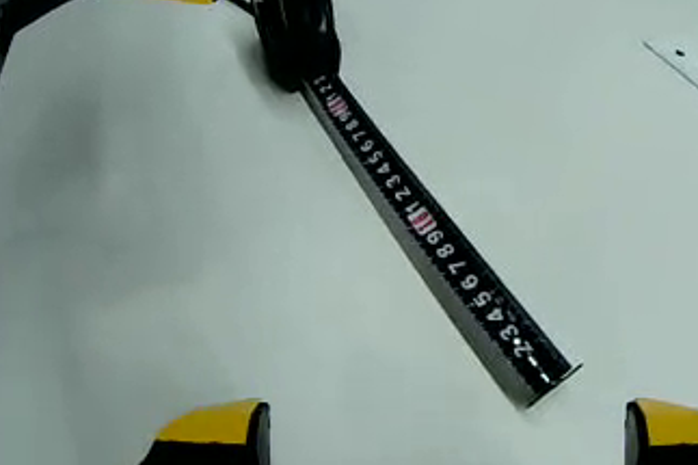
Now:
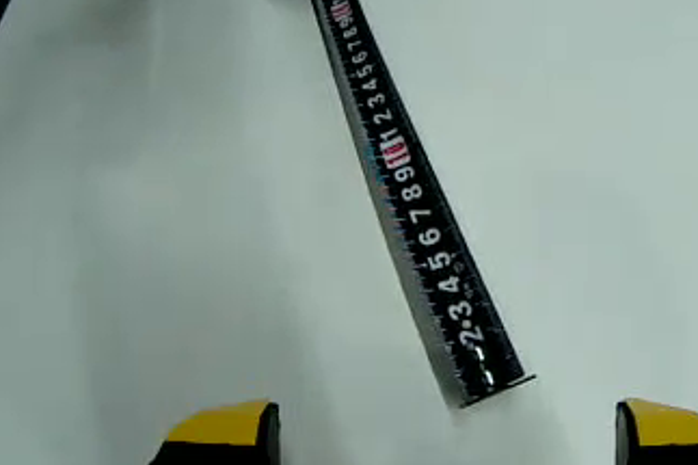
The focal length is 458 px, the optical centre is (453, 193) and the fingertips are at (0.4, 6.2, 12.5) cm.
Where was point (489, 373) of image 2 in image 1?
[545, 375]
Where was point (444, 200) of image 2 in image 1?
[474, 251]
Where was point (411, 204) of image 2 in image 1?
[448, 259]
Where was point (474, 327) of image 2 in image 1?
[523, 342]
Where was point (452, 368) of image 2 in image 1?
[517, 378]
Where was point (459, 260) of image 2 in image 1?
[498, 295]
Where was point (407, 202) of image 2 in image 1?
[444, 258]
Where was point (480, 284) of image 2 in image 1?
[519, 308]
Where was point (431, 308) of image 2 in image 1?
[486, 335]
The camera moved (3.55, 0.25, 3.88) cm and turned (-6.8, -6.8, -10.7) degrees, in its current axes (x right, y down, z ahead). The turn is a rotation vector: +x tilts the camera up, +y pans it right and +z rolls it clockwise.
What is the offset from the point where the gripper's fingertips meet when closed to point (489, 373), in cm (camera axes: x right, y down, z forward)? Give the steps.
Match in image 1: (545, 375)
Lens distortion: noticeable, but triangulation still works here
Corrected for the turn = (545, 375) rotated by (6.8, 6.8, 10.7) degrees = (567, 337)
Parallax in x = 567 - 489 = 78 px
Pixels from centre = 567 - 453 = 114 px
Depth = (focal length · move right - pixels from centre · move ahead) / parallax = (458 · 3.55 - 114 · 3.88) / 78 = (1625.9 - 442.32) / 78 = 1183.58 / 78 = 15.2 cm
Right of the camera ≈ 1.3 cm
Down from the camera ≈ 6.4 cm
From the fingertips = (right, down, depth) - fingertips = (1.3, 6.4, 15.2) - (0.4, 6.2, 12.5) = (0.9, 0.2, 2.7) cm
Between the fingers? no
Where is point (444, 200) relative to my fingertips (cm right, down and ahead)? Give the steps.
Match in image 1: (474, 251)
Lens distortion: small
Corrected for the turn = (474, 251) rotated by (6.8, 6.8, 10.7) degrees = (522, 205)
Parallax in x = 522 - 444 = 78 px
Pixels from centre = 522 - 453 = 69 px
Depth = (focal length · move right - pixels from centre · move ahead) / parallax = (458 · 3.55 - 69 · 3.88) / 78 = (1625.9 - 267.72) / 78 = 1358.18 / 78 = 17.4 cm
Right of the camera = (x - centre x) · depth / focal length = (444 - 453) · 17.4 / 458 = -0.3 cm
Down from the camera = (y - centre y) · depth / focal length = (200 - 193) · 17.4 / 458 = 0.3 cm
From the fingertips = (right, down, depth) - fingertips = (-0.3, 0.3, 17.4) - (0.4, 6.2, 12.5) = (-0.7, -5.9, 4.9) cm
Between the fingers? no
